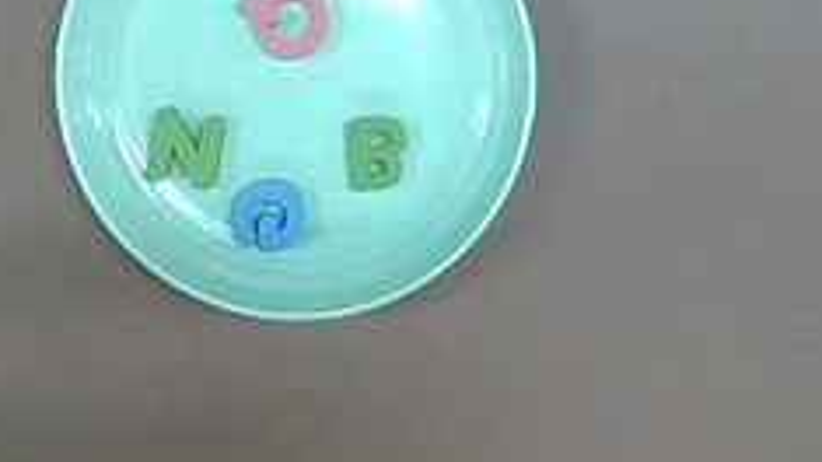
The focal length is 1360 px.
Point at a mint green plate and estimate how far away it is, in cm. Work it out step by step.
Position in the image: (295, 36)
Opposite edges: (57, 80), (533, 80)
Span in the image = 533 - 57 = 476 px
True span ≈ 19.7 cm
Depth = focal length * true span / span in the image = 1360 * 19.7 / 476 = 56.3 cm
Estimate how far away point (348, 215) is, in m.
0.587
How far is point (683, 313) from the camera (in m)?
0.594
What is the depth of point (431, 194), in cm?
58.0
